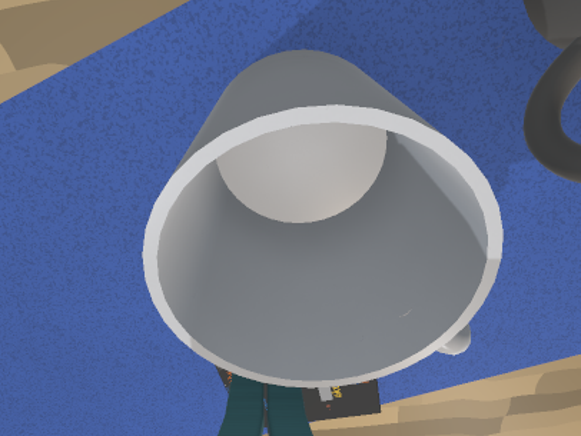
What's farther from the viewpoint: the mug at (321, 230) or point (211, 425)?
Point (211, 425) is the farther one.
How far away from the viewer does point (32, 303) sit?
The depth is 0.192 m.
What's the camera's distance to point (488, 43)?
I'd say 0.131 m.
